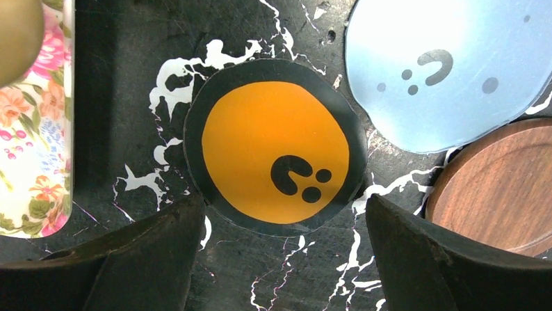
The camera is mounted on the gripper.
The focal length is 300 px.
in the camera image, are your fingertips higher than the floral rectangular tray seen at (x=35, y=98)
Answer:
no
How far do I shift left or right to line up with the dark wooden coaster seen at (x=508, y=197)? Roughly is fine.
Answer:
11 centimetres to the right
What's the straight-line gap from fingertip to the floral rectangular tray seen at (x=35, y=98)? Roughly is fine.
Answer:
11 centimetres
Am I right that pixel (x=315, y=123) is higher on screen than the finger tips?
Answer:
yes
